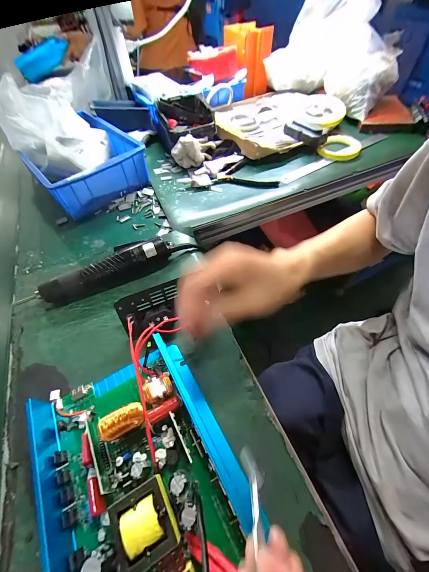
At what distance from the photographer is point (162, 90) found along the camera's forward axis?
0.57m

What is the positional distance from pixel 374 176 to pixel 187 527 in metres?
0.68

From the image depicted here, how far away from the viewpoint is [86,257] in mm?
401

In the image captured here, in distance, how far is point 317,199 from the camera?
0.52m

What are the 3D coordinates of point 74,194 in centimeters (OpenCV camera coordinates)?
(-25.4, -16.5, 41.3)

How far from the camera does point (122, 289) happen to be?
0.36 meters

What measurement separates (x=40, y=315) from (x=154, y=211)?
26.6 centimetres

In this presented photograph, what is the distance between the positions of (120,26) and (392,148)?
0.63 metres

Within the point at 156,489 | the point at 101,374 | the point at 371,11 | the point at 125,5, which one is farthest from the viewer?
the point at 371,11

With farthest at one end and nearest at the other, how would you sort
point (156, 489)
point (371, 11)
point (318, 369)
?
point (371, 11), point (318, 369), point (156, 489)

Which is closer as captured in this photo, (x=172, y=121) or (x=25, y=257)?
(x=25, y=257)

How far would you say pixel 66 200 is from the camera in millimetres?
410

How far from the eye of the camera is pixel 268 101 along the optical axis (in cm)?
64.5

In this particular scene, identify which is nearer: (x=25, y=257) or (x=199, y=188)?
(x=25, y=257)

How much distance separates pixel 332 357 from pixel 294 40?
2.695 feet

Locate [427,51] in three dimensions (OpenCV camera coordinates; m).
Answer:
(1.062, -1.175, 1.186)

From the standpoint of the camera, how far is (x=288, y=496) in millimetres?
233

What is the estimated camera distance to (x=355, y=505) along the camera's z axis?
0.997 ft

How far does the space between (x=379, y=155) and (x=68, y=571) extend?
76.6 centimetres

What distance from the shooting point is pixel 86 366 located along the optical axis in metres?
0.30

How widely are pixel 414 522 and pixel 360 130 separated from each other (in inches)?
28.53

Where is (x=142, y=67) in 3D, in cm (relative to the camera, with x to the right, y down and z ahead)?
(-34.0, -101.6, 105.7)

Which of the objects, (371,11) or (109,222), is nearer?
(109,222)
